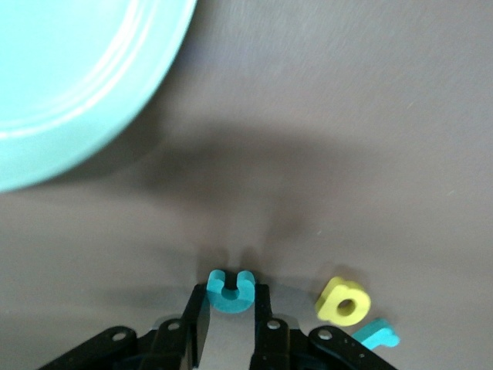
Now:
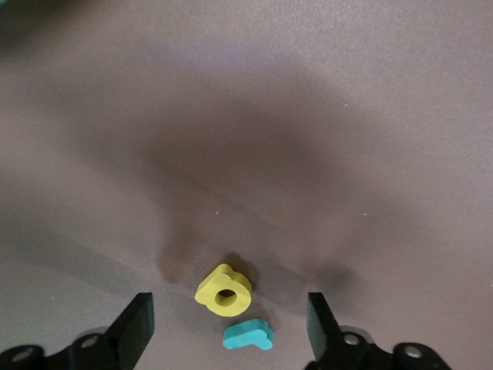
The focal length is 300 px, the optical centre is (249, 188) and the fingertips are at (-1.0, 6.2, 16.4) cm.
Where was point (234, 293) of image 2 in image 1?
[353, 301]
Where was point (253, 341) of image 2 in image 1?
[380, 341]
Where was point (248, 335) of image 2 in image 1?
[374, 337]
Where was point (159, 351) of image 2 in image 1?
out of view
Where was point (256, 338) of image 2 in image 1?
[382, 338]
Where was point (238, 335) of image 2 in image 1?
[365, 339]
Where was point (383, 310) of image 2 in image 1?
out of view
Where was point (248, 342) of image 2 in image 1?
[376, 344]
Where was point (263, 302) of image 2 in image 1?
[378, 302]
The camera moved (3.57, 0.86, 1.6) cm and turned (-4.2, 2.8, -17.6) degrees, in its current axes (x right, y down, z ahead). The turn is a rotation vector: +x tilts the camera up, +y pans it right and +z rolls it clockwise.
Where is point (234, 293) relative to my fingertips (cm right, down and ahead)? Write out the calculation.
In image 1: (353, 301)
Lens distortion: small
With the camera's turn undone = (353, 301) rotated by (4.2, -2.8, 17.6) degrees = (301, 298)
Disparity in x = 301 - 234 = 67 px
Pixels from centre = 301 - 249 = 52 px
Depth = (focal length * move right - pixels from centre * move ahead) / disparity = (300 * 3.57 - 52 * 1.6) / 67 = (1071 - 83.2) / 67 = 987.8 / 67 = 14.7 cm
Right of the camera = (x - centre x) * depth / focal length = (234 - 249) * 14.7 / 300 = -0.7 cm
Down from the camera = (y - centre y) * depth / focal length = (293 - 188) * 14.7 / 300 = 5.1 cm
Offset = (right, down, depth) - fingertips = (-0.7, 5.1, 14.7) - (-1.0, 6.2, 16.4) = (0.3, -1.1, -1.7) cm
Would closing now pinch that exact spot? maybe
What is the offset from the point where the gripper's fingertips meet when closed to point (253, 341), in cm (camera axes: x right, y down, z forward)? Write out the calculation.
In image 1: (380, 341)
Lens distortion: small
With the camera's turn undone = (380, 341) rotated by (4.2, -2.8, 17.6) degrees = (313, 341)
Disparity in x = 313 - 253 = 60 px
Pixels from centre = 313 - 249 = 64 px
Depth = (focal length * move right - pixels from centre * move ahead) / disparity = (300 * 3.57 - 64 * 1.6) / 60 = (1071 - 102.4) / 60 = 968.6 / 60 = 16.1 cm
Right of the camera = (x - centre x) * depth / focal length = (253 - 249) * 16.1 / 300 = 0.2 cm
Down from the camera = (y - centre y) * depth / focal length = (341 - 188) * 16.1 / 300 = 8.2 cm
Offset = (right, down, depth) - fingertips = (0.2, 8.2, 16.1) - (-1.0, 6.2, 16.4) = (1.2, 2.0, -0.3) cm
Would closing now pinch that exact spot? no
